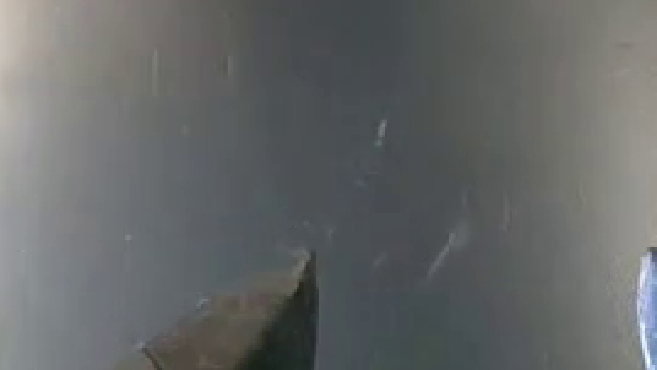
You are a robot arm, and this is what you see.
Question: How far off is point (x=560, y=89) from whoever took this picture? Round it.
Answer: 18 cm.

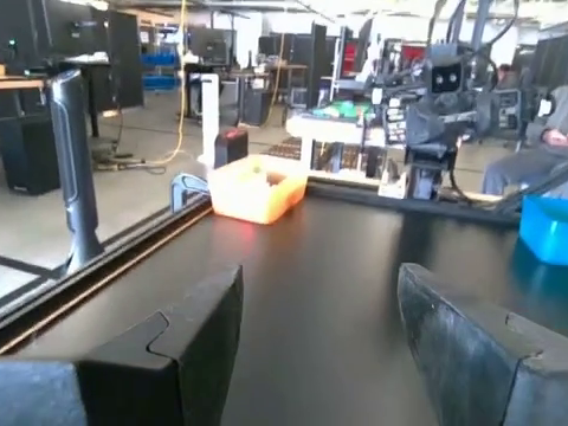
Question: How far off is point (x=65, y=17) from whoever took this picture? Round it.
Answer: 358 cm.

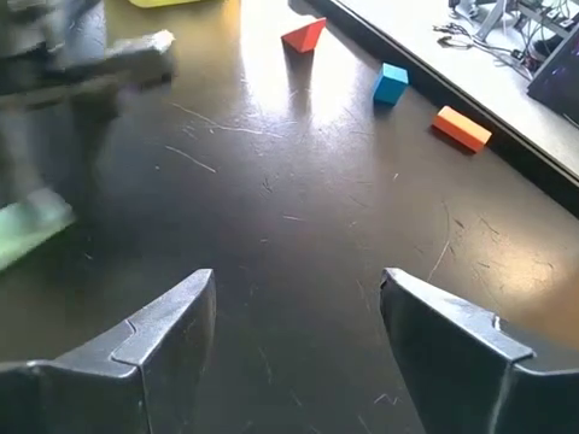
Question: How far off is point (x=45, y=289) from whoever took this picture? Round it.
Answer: 24 cm.

